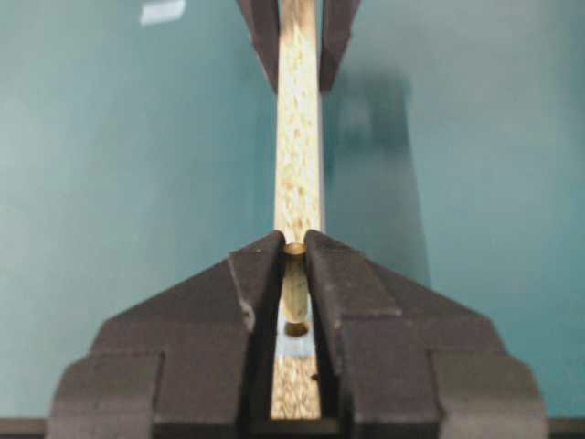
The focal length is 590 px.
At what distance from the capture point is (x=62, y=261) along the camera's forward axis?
26.9 centimetres

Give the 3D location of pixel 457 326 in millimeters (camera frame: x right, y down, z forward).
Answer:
(23, 14, 82)

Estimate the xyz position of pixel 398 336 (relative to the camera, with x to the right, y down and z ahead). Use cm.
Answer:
(1.5, 1.5, 8.0)

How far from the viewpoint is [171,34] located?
0.360m

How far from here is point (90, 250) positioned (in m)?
0.271

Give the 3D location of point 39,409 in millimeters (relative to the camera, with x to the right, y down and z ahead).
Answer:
(-96, 70, 228)

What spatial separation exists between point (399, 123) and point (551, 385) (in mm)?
144

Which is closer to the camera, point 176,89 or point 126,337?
point 126,337

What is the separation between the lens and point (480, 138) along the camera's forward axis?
0.287 m

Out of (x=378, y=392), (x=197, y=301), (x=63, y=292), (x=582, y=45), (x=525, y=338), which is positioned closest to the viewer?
(x=378, y=392)

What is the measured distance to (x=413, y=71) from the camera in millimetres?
321

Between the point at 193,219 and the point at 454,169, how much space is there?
4.88 inches

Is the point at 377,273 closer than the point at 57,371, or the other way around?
the point at 377,273

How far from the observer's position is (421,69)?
321mm

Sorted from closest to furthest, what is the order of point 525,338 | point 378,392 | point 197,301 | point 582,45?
point 378,392 < point 197,301 < point 525,338 < point 582,45

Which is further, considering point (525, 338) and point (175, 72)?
point (175, 72)

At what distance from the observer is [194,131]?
0.310 metres

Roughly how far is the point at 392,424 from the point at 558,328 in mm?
184

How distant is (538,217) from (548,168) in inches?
1.14

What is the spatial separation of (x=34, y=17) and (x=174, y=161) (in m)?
0.172

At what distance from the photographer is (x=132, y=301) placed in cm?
25.2

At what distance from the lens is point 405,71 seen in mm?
322
